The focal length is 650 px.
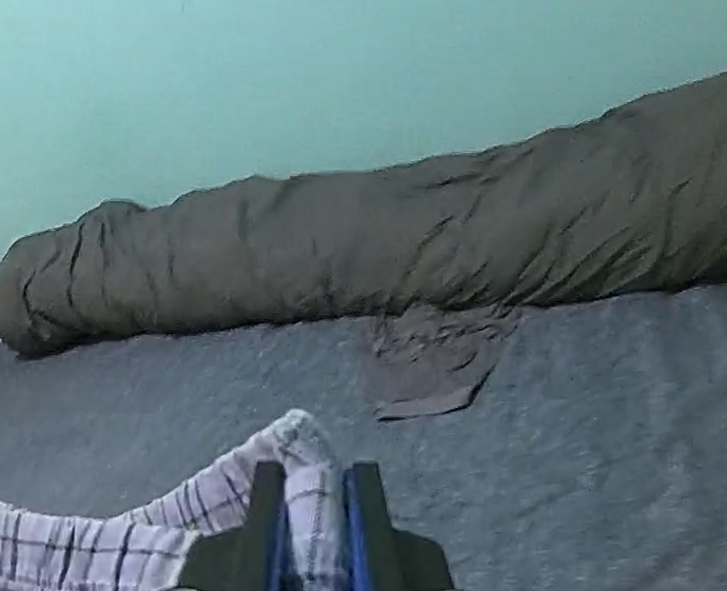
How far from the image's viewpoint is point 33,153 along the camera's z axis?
143.4 centimetres

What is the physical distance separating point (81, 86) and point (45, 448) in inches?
32.68

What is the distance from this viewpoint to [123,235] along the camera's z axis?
1.218m

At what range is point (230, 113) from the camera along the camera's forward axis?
4.170ft

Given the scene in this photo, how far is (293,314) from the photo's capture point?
3.517 ft

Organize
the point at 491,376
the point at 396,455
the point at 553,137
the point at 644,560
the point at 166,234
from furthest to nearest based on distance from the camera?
the point at 166,234 → the point at 553,137 → the point at 491,376 → the point at 396,455 → the point at 644,560

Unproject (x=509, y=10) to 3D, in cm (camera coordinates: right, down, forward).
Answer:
(26.4, -50.4, 104.8)

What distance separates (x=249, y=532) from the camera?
0.099 m

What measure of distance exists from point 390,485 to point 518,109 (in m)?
0.739

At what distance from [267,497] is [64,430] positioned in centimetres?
99.8

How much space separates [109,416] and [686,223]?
3.002 ft

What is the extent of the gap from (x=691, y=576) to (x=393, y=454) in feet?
1.234

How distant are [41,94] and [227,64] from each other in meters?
0.504

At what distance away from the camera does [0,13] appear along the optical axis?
4.125ft

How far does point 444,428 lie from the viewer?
0.765 meters

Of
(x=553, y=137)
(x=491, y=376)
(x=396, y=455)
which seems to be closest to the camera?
(x=396, y=455)

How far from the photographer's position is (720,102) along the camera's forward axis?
841 mm

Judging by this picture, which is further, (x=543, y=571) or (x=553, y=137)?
(x=553, y=137)

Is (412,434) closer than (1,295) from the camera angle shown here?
Yes

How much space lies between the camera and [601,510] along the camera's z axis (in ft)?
1.890

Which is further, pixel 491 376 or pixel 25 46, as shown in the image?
pixel 25 46

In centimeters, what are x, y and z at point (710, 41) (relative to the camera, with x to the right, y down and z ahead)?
(62.3, -45.1, 96.8)

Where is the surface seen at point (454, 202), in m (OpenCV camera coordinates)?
(0.146, -0.147, 1.018)
